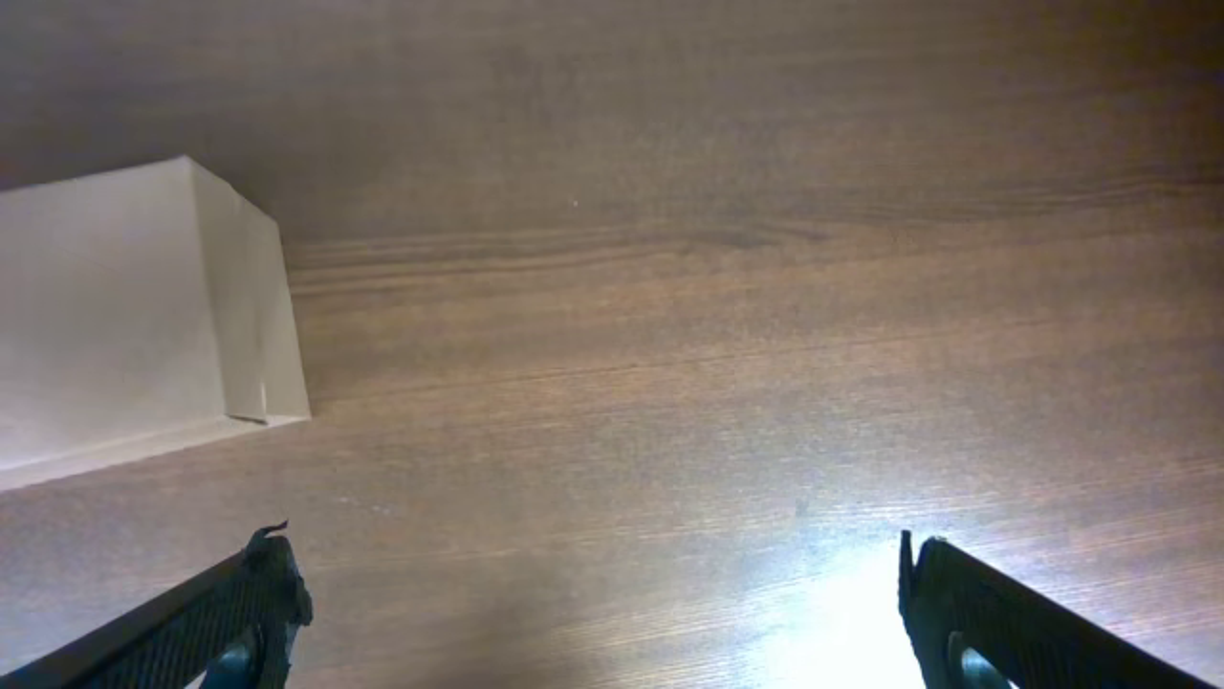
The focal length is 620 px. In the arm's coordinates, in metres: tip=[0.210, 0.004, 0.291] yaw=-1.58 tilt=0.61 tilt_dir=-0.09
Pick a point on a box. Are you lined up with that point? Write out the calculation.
Box: pixel (150, 360)
Spot straight below the gripper: (582, 482)
Gap right in the image ≈ -0.208 m
Gap up in the image ≈ 0.060 m
Image right, in the arm's axes = (cos(yaw), sin(yaw)) = (cos(-1.58), sin(-1.58)) = (-0.009, -1.000)
Image up, in the arm's axes = (-sin(yaw), cos(yaw)) = (1.000, -0.009)
Move = gap right × image right + gap up × image up = -0.208 × (-0.009, -1.000) + 0.060 × (1.000, -0.009) = (0.062, 0.207) m
Target = tip + move = (0.210, 0.004) + (0.062, 0.207) = (0.272, 0.211) m
Length of the move = √(0.062² + 0.207²) = 0.216 m
Lined up (within 0.02 m)? 0.216 ≥ 0.02, so no
